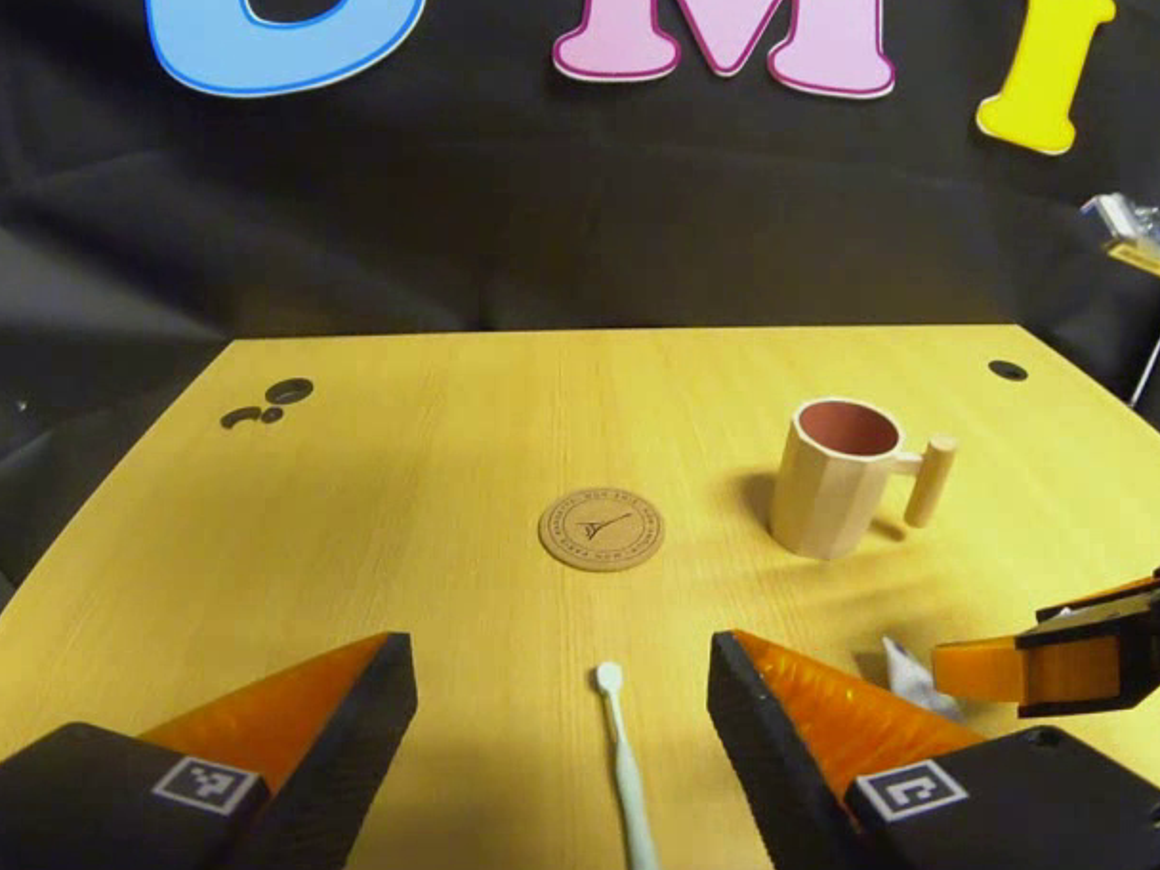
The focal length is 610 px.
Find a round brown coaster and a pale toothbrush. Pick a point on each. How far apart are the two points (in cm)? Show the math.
Round brown coaster: pixel (600, 529), depth: about 42.2 cm
Pale toothbrush: pixel (630, 783), depth: about 23.6 cm
Difference across the image: about 10.2 cm
Depth difference = 42.2 - 23.6 = 18.6 cm
Total distance = sqrt(difference across the image^2 + depth difference^2) = sqrt(10.2^2 + 18.6^2) = 21.2 cm
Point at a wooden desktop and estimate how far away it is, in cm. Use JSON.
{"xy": [416, 512], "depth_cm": 44.0}
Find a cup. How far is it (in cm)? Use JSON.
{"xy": [838, 476], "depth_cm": 34.6}
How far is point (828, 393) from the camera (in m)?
0.60
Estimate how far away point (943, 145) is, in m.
0.56
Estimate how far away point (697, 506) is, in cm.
44.5
